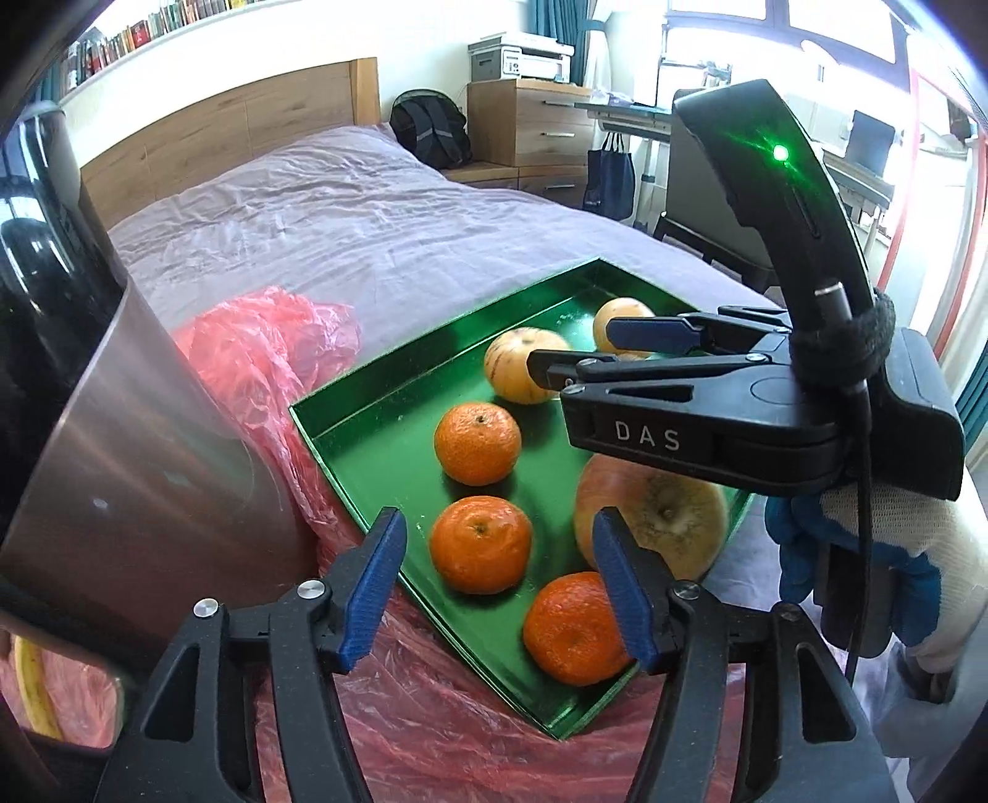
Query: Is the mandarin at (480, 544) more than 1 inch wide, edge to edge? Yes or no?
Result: yes
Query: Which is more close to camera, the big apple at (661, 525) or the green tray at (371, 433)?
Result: the big apple
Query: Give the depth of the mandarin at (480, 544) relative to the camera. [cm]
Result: 14.5 centimeters
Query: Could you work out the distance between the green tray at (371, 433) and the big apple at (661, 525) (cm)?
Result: 17.1 centimeters
